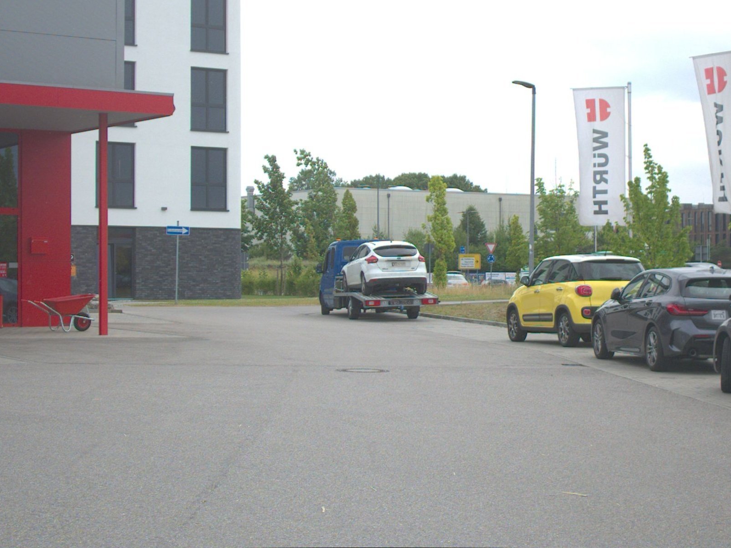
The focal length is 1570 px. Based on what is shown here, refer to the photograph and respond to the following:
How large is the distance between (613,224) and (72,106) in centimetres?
2102

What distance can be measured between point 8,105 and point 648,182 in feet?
60.0

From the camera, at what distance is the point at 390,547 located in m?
8.15

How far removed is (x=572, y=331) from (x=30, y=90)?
34.2ft

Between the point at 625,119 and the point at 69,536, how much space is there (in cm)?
3748

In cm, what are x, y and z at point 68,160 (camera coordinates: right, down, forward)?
(-613, -232, 3227)

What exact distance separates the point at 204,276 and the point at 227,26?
10153mm

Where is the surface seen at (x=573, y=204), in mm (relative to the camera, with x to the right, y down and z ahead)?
(6149, -2041, 46287)

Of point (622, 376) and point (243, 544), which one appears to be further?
point (622, 376)

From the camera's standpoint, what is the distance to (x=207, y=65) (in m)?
62.9

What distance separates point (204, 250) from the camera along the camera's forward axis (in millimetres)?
62806

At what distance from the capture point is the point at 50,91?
2712 cm

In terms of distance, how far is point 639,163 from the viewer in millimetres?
44213

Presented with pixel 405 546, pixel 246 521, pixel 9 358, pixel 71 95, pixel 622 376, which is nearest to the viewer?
pixel 405 546

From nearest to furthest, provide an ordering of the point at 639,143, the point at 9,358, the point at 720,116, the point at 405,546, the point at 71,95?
the point at 405,546, the point at 9,358, the point at 71,95, the point at 720,116, the point at 639,143

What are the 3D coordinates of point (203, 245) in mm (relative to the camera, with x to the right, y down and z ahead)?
(-6473, -1118, 62795)

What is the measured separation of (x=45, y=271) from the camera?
32012 millimetres

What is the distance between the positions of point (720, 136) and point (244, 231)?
28.7 metres

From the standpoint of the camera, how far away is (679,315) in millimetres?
21230

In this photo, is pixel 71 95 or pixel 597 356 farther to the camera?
pixel 71 95

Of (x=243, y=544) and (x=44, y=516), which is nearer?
(x=243, y=544)

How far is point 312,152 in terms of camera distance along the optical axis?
223 ft

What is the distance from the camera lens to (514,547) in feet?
27.0
